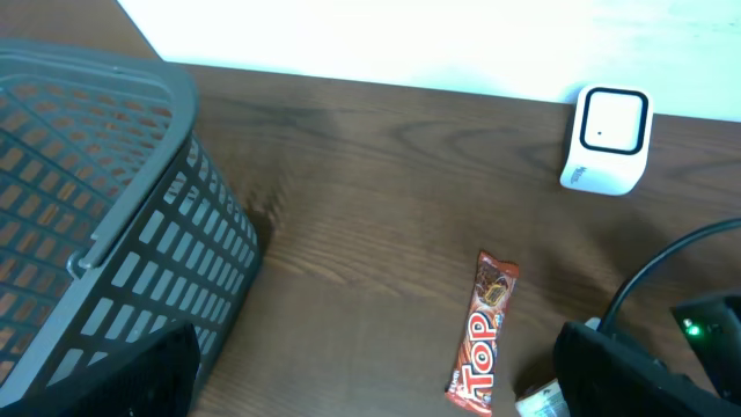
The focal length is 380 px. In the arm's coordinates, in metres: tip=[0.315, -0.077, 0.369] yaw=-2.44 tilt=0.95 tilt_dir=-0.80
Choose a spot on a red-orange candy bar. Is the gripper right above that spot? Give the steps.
Red-orange candy bar: at (471, 381)
Going straight down, the gripper lands at: (403, 394)
Offset right in the picture ≈ 0.076 m
Offset up in the picture ≈ 0.013 m
Picture right, in the arm's axes = (cos(yaw), sin(yaw)) = (cos(-2.44), sin(-2.44)) = (-0.764, -0.645)
Picture up, in the arm's axes = (-sin(yaw), cos(yaw)) = (0.645, -0.764)
Move = offset right × picture right + offset up × picture up = 0.076 × (-0.764, -0.645) + 0.013 × (0.645, -0.764) = (-0.050, -0.059) m
New position = tip + move = (0.315, -0.077) + (-0.050, -0.059) = (0.265, -0.136) m
Distance to move = √((-0.050)² + (-0.059)²) = 0.077 m
Lined up (within 0.02 m)? 0.077 ≥ 0.02, so no
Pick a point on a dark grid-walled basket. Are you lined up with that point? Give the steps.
Dark grid-walled basket: at (130, 255)
Going straight down, the gripper lands at: (403, 394)
Offset right in the picture ≈ -0.194 m
Offset up in the picture ≈ 0.084 m
Picture right, in the arm's axes = (cos(yaw), sin(yaw)) = (cos(-2.44), sin(-2.44)) = (-0.764, -0.645)
Picture up, in the arm's axes = (-sin(yaw), cos(yaw)) = (0.645, -0.764)
Move = offset right × picture right + offset up × picture up = -0.194 × (-0.764, -0.645) + 0.084 × (0.645, -0.764) = (0.202, 0.061) m
New position = tip + move = (0.315, -0.077) + (0.202, 0.061) = (0.517, -0.016) m
Distance to move = √(0.202² + 0.061²) = 0.211 m
Lined up (within 0.02 m)? 0.211 ≥ 0.02, so no
